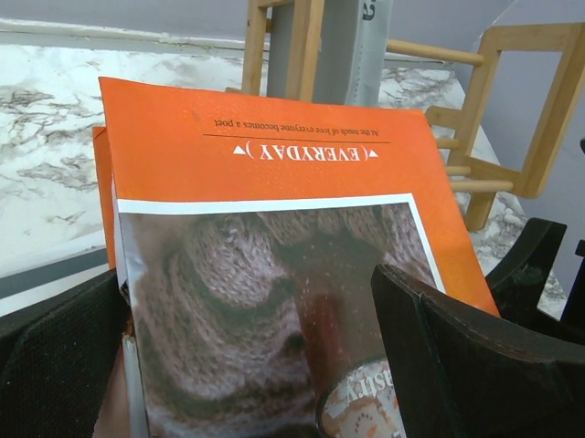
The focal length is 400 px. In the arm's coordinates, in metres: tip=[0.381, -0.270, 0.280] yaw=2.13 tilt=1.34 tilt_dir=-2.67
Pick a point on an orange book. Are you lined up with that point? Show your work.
Orange book: at (270, 193)
Spot straight below the gripper: (252, 273)
Offset right in the picture ≈ 0.005 m
Offset up in the picture ≈ 0.032 m
Picture right, in the arm's axes = (cos(yaw), sin(yaw)) = (cos(2.13), sin(2.13)) = (-0.531, 0.848)
Picture up, in the arm's axes = (-sin(yaw), cos(yaw)) = (-0.848, -0.531)
Move = offset right × picture right + offset up × picture up = 0.005 × (-0.531, 0.848) + 0.032 × (-0.848, -0.531) = (-0.030, -0.013) m
New position = tip + move = (0.381, -0.270) + (-0.030, -0.013) = (0.351, -0.283) m
Length of the move = √((-0.030)² + (-0.013)²) = 0.033 m
Lined up (within 0.02 m)? 0.033 ≥ 0.02, so no
